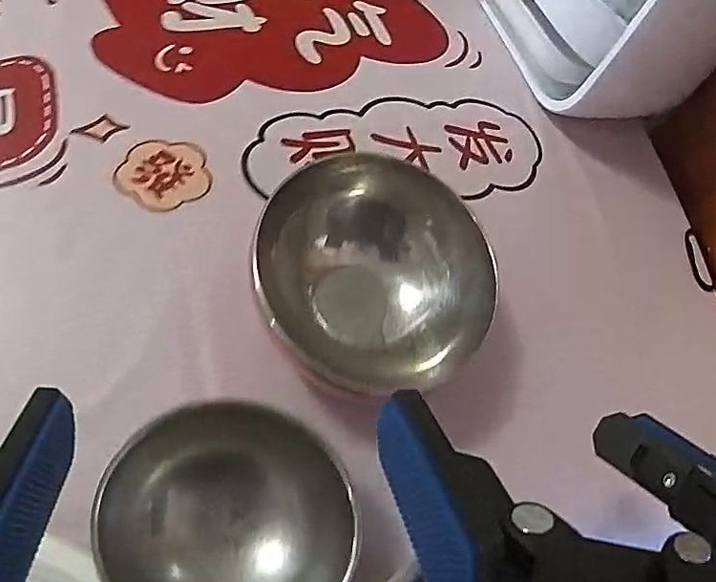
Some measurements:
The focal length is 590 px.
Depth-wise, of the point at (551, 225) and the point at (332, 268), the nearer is the point at (332, 268).
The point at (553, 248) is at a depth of 388 mm.
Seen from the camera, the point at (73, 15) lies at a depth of 350 mm.
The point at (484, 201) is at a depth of 385 mm.
